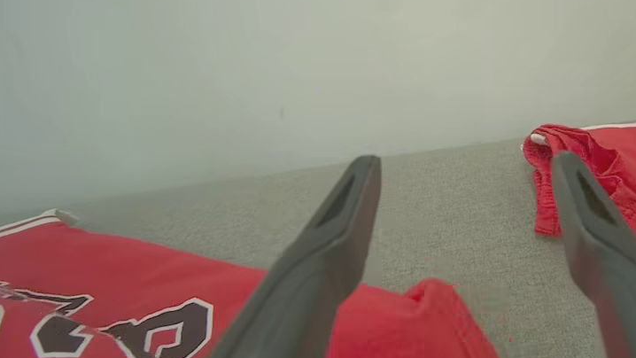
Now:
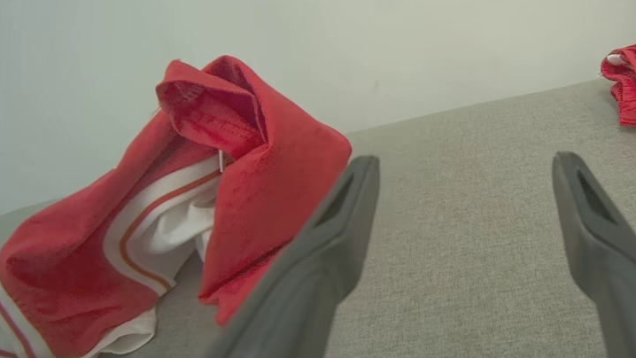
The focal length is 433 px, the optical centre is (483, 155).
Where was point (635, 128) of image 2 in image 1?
[552, 238]
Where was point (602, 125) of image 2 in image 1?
[517, 223]
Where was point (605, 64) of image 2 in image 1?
[528, 142]
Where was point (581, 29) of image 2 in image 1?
[518, 71]
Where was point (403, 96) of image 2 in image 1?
[312, 130]
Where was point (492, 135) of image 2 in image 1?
[386, 222]
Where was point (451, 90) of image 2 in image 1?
[369, 127]
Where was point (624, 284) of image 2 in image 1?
on the gripper
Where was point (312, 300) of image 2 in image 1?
on the gripper
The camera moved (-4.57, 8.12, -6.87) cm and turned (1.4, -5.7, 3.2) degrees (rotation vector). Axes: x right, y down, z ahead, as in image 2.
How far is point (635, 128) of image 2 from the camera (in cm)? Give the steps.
In image 1: (552, 238)
Lens distortion: small
Corrected for the turn = (552, 238) rotated by (-1.4, 5.7, -3.2) degrees = (602, 246)
Parallax in y = 246 - 128 = 118 px
Pixels from centre = 246 - 155 = 91 px
Depth = (focal length * move down - pixels from centre * move ahead) / parallax = (433 * 8.12 - 91 * (-6.87)) / 118 = (3515.96 - (-625.17)) / 118 = 4141.13 / 118 = 35.1 cm
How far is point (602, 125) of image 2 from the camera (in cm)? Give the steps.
In image 1: (517, 223)
Lens distortion: small
Corrected for the turn = (517, 223) rotated by (-1.4, 5.7, -3.2) degrees = (565, 232)
Parallax in y = 232 - 125 = 107 px
Pixels from centre = 232 - 155 = 77 px
Depth = (focal length * move down - pixels from centre * move ahead) / parallax = (433 * 8.12 - 77 * (-6.87)) / 107 = (3515.96 - (-528.99)) / 107 = 4044.95 / 107 = 37.8 cm
